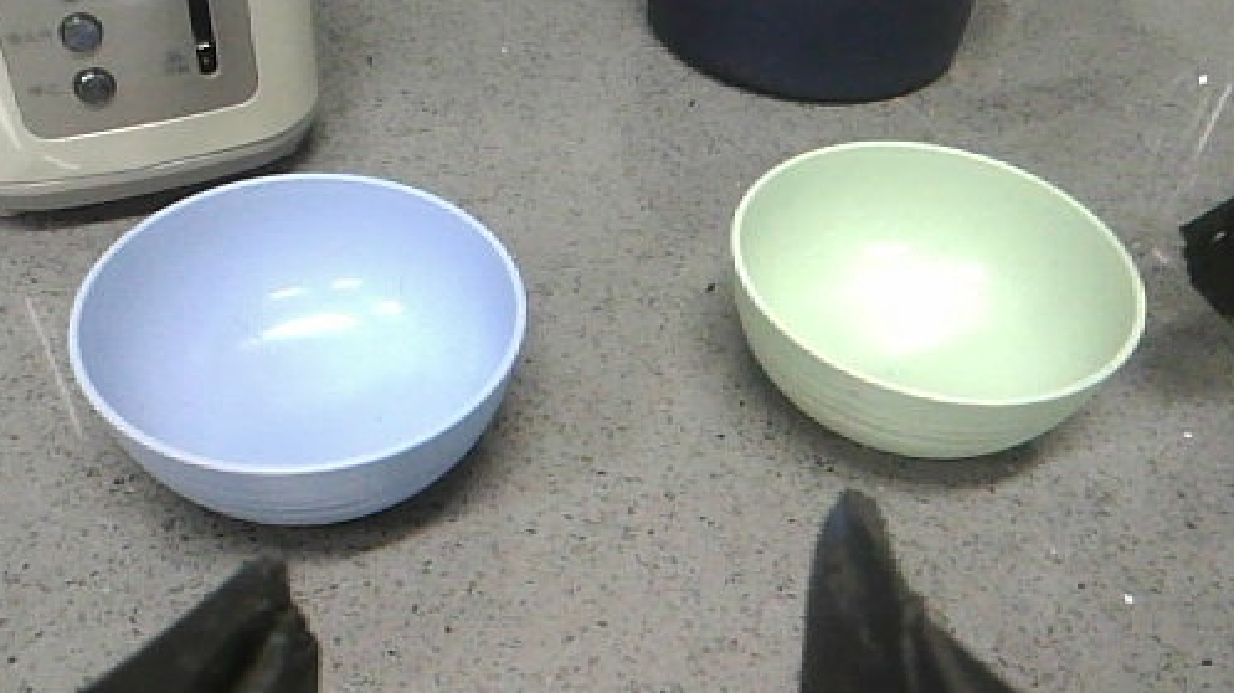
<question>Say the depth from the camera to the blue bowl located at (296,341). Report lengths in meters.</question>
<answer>0.419 meters</answer>
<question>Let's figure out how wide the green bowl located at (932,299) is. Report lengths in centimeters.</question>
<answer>13.2 centimeters</answer>
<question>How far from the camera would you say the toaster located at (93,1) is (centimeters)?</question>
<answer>41.1 centimeters</answer>
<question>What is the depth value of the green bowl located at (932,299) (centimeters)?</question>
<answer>46.1 centimeters</answer>
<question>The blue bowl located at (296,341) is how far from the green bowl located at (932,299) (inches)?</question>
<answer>9.2 inches</answer>
